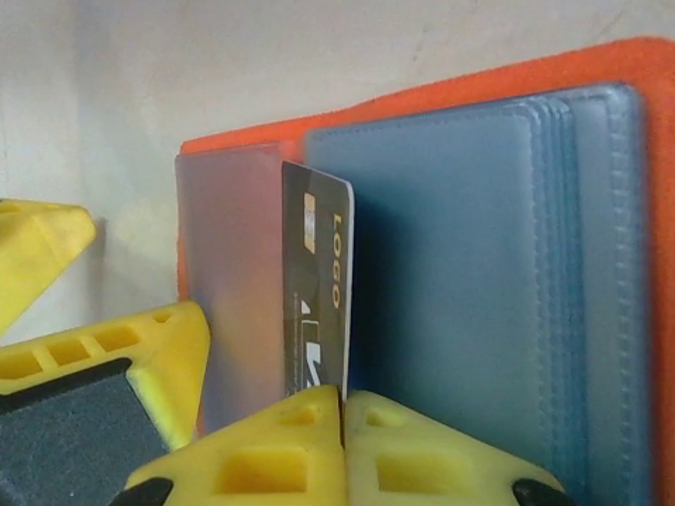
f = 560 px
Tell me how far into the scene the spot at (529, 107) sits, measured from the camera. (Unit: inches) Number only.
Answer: 2.8
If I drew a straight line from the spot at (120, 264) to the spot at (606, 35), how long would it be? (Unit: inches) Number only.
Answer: 7.8
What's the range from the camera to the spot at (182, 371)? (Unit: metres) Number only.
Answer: 0.146
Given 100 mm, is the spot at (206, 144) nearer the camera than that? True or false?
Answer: False
